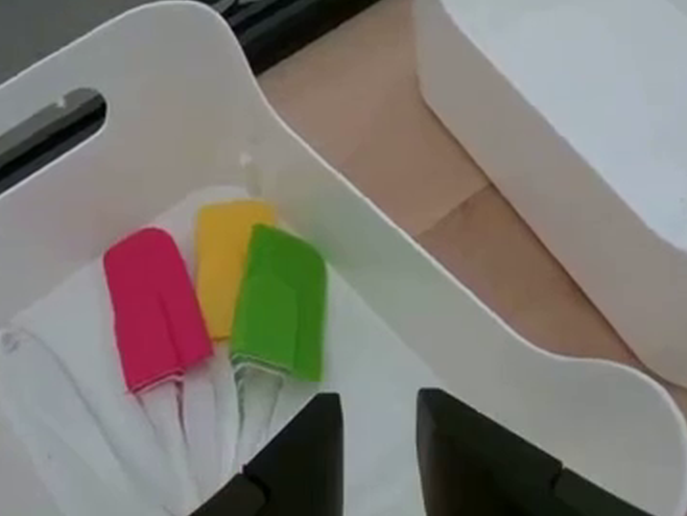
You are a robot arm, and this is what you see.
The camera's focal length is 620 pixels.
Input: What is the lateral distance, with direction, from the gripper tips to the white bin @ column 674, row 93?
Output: right 13.6 cm
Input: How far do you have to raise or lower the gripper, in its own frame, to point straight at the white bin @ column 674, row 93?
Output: up 5.0 cm
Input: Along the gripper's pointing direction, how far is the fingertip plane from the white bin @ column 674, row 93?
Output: around 17.0 cm
